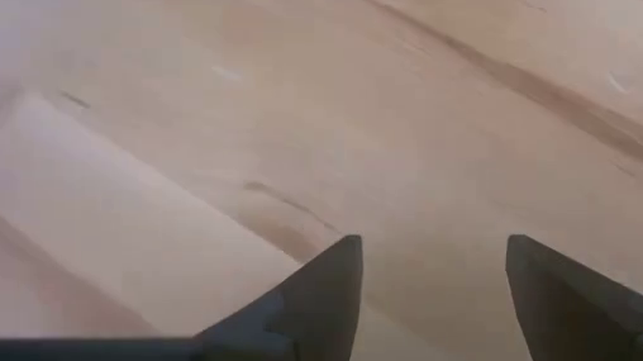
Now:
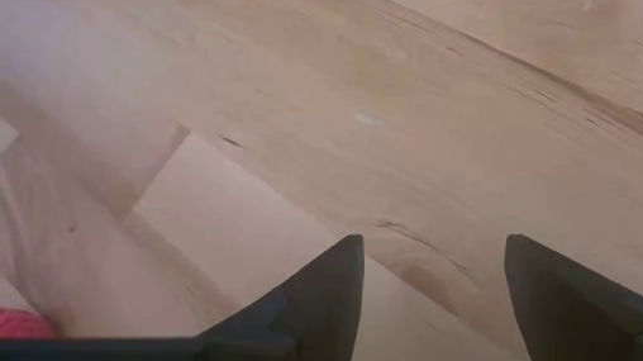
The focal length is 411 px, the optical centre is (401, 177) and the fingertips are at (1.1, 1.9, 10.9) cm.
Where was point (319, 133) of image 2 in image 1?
[178, 90]
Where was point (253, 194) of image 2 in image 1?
[105, 160]
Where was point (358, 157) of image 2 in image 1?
[222, 116]
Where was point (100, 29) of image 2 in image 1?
out of view
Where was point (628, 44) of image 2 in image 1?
out of view
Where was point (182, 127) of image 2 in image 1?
[15, 85]
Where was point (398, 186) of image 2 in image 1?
[266, 146]
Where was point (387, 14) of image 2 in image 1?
out of view
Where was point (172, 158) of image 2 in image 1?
[7, 121]
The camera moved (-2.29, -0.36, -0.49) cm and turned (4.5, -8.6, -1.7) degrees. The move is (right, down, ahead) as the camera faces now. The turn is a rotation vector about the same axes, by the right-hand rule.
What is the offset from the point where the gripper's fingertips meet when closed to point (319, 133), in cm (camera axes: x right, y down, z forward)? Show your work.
Match in image 1: (178, 90)
Lens distortion: small
Without the rotation = (178, 90) rotated by (-4.5, 8.6, 1.7) degrees = (257, 123)
Parallax in x = 257 - 319 = -62 px
Pixels from centre = 257 - 401 = -144 px
Depth = (focal length * move right - pixels from centre * move ahead) / parallax = (411 * (-2.29) - (-144) * (-0.49)) / (-62) = (-941.19 - 70.56) / (-62) = -1011.75 / (-62) = 16.3 cm
Right of the camera = (x - centre x) * depth / focal length = (319 - 401) * 16.3 / 411 = -3.3 cm
Down from the camera = (y - centre y) * depth / focal length = (133 - 177) * 16.3 / 411 = -1.7 cm
From the fingertips = (right, down, depth) - fingertips = (-3.3, -1.7, 16.3) - (1.1, 1.9, 10.9) = (-4.4, -3.6, 5.4) cm
Would the fingertips close on that exact spot? no
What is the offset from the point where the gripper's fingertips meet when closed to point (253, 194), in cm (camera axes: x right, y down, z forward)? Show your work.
Match in image 1: (105, 160)
Lens distortion: small
Without the rotation = (105, 160) rotated by (-4.5, 8.6, 1.7) degrees = (190, 185)
Parallax in x = 190 - 253 = -63 px
Pixels from centre = 190 - 401 = -211 px
Depth = (focal length * move right - pixels from centre * move ahead) / parallax = (411 * (-2.29) - (-211) * (-0.49)) / (-63) = (-941.19 - 103.39) / (-63) = -1044.58 / (-63) = 16.6 cm
Right of the camera = (x - centre x) * depth / focal length = (253 - 401) * 16.6 / 411 = -6.0 cm
Down from the camera = (y - centre y) * depth / focal length = (194 - 177) * 16.6 / 411 = 0.7 cm
From the fingertips = (right, down, depth) - fingertips = (-6.0, 0.7, 16.6) - (1.1, 1.9, 10.9) = (-7.1, -1.2, 5.7) cm
Would the fingertips close on that exact spot? no
